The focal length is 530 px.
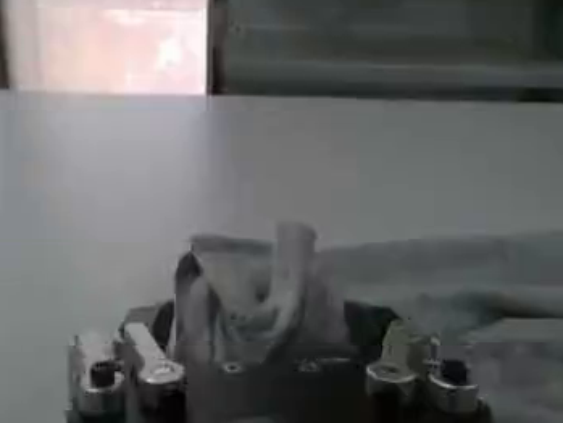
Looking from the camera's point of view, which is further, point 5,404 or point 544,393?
point 544,393

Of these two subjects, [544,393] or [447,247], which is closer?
[544,393]

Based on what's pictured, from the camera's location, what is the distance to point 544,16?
1532 millimetres

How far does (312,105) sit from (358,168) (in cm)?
18.5

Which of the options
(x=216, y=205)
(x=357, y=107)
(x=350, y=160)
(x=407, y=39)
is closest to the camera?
(x=216, y=205)

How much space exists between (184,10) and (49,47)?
46.3 centimetres

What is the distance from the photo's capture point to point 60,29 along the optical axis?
1.613 meters

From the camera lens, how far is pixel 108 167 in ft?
1.301

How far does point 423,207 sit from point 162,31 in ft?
4.794

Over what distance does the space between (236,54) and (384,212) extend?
3.034 feet

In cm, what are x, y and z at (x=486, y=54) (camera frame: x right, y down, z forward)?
(50.4, -39.1, 135.0)

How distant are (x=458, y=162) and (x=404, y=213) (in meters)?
0.125

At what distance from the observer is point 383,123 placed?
21.55 inches

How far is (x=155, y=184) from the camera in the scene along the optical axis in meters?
0.372

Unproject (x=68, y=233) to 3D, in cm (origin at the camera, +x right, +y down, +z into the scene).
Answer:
(-12.5, 1.3, 30.2)

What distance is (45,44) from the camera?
162.9 cm

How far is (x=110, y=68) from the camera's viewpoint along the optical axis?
5.488 feet

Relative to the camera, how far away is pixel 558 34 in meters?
1.501

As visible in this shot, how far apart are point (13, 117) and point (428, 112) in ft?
1.423

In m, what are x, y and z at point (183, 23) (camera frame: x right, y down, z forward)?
(-0.310, -0.591, 1.623)

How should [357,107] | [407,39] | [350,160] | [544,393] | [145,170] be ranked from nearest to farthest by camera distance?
[544,393]
[145,170]
[350,160]
[357,107]
[407,39]

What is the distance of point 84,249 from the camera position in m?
0.287

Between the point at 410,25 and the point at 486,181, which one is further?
the point at 410,25
